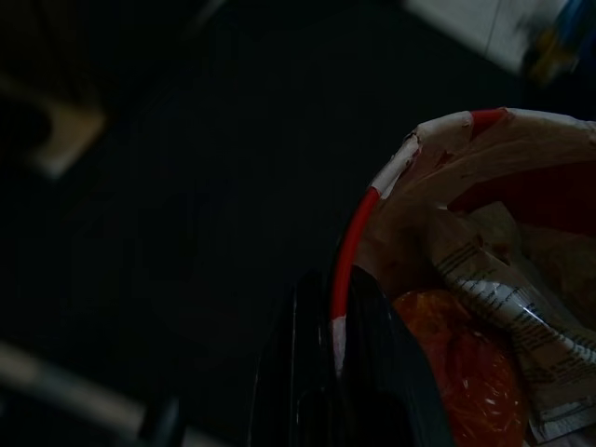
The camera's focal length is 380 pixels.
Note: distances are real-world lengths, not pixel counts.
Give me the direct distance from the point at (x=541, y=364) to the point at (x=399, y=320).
0.075 m.
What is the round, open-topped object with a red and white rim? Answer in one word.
Bucket
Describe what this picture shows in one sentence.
A dimly lit view shows dark gripper fingers at the red and white rim of an open container holding crumpled packaging, including an orange-red wrapped item and a printed packet.
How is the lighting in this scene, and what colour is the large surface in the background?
Dim lighting, with a very dark, nearly black surface
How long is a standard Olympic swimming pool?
A standard Olympic swimming pool is 50 metres long.
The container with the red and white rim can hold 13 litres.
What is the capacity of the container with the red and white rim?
The container with the red and white rim can hold 13 litres.
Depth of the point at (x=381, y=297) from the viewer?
0.081 m.
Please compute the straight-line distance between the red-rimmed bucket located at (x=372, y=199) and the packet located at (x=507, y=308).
0.074 m.
